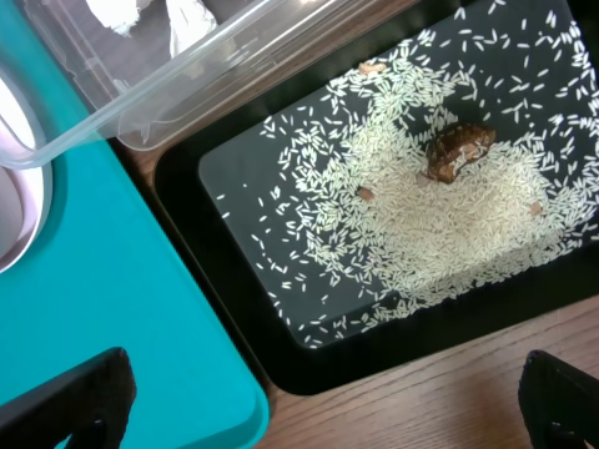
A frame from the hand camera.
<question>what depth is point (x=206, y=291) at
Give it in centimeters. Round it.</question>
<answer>That's 31cm.</answer>
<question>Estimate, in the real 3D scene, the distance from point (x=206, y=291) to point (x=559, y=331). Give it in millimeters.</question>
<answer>I'd say 254mm.</answer>
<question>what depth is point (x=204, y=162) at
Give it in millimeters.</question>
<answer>I'd estimate 283mm.</answer>
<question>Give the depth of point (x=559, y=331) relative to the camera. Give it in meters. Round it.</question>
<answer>0.27m.</answer>
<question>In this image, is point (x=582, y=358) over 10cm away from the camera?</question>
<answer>yes</answer>
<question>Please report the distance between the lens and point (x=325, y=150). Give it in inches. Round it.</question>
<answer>10in from the camera.</answer>
